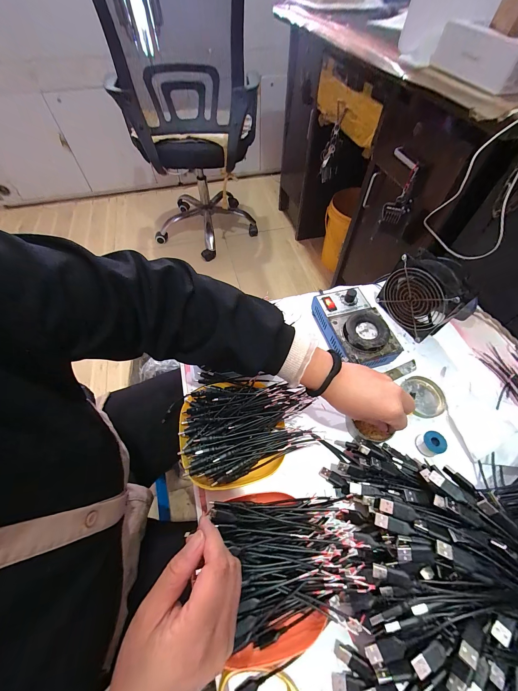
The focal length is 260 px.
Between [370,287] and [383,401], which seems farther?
[370,287]

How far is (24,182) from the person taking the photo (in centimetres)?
132.5

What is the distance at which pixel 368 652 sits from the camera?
0.241m

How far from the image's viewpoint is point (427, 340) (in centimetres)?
47.1

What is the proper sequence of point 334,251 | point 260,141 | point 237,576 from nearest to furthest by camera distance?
point 237,576 < point 334,251 < point 260,141

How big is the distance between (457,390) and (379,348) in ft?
0.445

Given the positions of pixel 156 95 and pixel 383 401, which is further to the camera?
pixel 156 95

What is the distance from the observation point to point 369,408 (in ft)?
0.976

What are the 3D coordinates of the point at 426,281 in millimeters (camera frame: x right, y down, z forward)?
(268, -102, 414)

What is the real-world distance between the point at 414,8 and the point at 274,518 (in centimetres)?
83.6

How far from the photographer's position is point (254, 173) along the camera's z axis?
1780mm

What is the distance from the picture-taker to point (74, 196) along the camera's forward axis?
145.0 centimetres

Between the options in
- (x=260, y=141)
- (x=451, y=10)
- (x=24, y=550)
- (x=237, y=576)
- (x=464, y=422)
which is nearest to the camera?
(x=24, y=550)

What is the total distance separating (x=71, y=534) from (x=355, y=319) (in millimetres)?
423

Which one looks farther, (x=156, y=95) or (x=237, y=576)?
(x=156, y=95)

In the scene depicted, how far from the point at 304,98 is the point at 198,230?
75.8 centimetres

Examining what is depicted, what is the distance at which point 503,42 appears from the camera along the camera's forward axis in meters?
0.384

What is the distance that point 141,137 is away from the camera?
872mm

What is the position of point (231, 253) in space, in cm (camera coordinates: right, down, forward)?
(-14.0, -47.2, 133.5)

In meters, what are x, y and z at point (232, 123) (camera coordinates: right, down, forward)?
(-0.092, -0.775, 0.908)

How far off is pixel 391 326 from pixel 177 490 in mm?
746

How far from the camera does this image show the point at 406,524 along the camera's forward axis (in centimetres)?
26.9

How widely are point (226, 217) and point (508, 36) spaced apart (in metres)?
1.174
